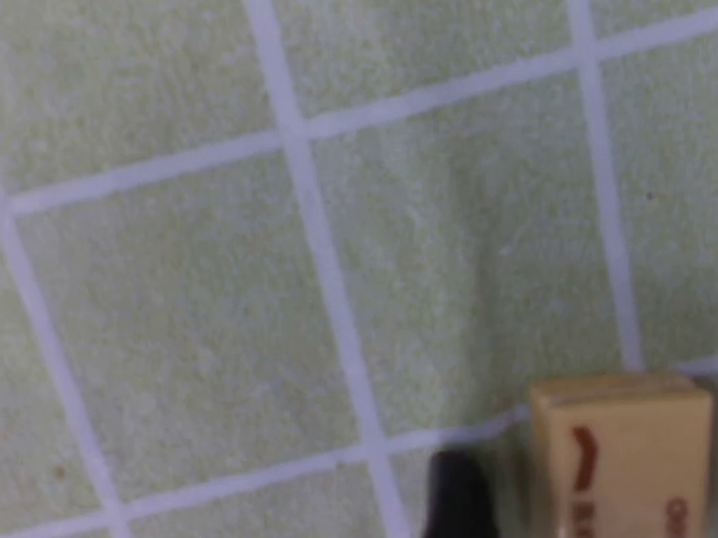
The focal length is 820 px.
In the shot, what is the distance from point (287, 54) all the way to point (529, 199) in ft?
0.13

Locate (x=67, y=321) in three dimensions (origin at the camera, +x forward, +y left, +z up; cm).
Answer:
(12.4, 4.4, -0.8)

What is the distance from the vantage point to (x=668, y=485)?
0.12 m

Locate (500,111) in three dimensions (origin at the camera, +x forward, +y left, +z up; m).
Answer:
(0.118, -0.020, 0.022)

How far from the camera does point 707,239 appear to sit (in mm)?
123

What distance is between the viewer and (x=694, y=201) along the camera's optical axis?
0.12m

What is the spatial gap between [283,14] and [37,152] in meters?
0.04

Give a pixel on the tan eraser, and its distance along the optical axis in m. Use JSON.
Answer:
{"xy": [622, 491], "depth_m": 0.116}

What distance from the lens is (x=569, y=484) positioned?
0.12 meters

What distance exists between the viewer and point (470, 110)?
11.8cm

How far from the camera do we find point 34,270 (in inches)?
4.80

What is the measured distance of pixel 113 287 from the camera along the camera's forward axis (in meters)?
0.12

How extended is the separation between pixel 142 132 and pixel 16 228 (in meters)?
0.02

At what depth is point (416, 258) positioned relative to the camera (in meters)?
0.12

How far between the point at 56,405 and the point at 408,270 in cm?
5.8
